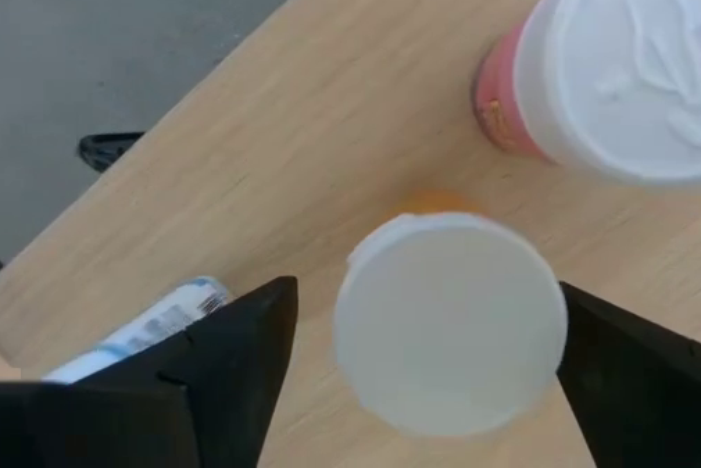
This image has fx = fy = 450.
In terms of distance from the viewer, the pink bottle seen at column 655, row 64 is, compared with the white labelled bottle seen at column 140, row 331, closer.
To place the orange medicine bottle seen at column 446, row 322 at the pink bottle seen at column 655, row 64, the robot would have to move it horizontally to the right in the image.
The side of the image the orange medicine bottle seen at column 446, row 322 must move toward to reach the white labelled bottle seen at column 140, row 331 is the left.
